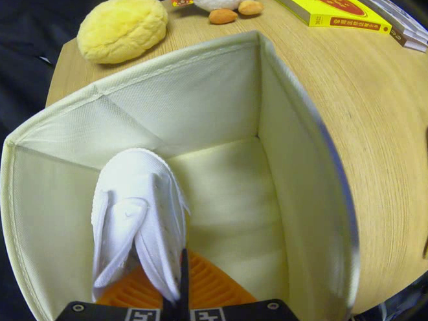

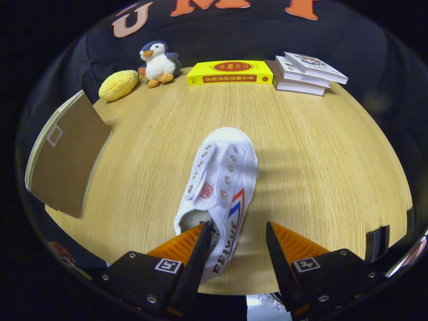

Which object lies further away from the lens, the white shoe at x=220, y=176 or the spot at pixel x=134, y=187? the spot at pixel x=134, y=187
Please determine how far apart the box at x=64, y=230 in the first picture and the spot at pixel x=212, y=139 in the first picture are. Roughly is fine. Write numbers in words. eighteen centimetres
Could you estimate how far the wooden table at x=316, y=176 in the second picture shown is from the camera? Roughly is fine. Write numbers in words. twenty centimetres
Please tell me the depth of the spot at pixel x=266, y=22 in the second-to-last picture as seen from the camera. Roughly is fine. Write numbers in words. thirty centimetres
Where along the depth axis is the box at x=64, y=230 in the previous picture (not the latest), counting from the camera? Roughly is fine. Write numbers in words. fifteen centimetres
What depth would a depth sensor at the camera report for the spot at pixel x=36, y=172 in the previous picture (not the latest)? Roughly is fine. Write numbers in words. thirteen centimetres
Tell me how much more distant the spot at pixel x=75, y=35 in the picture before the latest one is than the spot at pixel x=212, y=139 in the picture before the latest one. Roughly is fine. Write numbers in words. thirty-one centimetres
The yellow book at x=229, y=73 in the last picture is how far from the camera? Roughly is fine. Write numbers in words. thirty-eight centimetres
